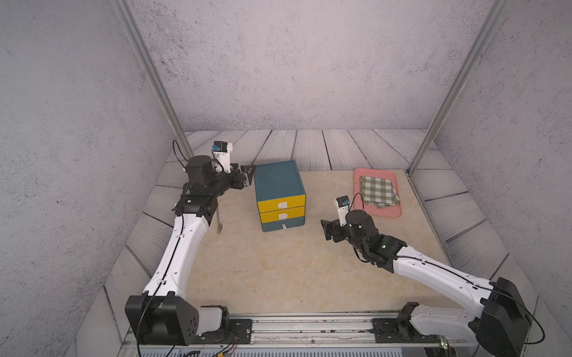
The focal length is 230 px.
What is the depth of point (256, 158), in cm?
121.2
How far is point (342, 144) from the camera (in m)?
1.15
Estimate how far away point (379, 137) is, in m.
1.12
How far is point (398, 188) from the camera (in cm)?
115.4
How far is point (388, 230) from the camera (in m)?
1.00
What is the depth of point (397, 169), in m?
1.26
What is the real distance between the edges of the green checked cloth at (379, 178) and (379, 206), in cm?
16.5
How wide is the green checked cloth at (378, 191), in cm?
17.7
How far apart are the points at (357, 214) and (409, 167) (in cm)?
80.9
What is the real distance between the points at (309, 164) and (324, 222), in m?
0.57
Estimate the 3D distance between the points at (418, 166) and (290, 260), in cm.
85.6
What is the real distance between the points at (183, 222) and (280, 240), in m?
0.53
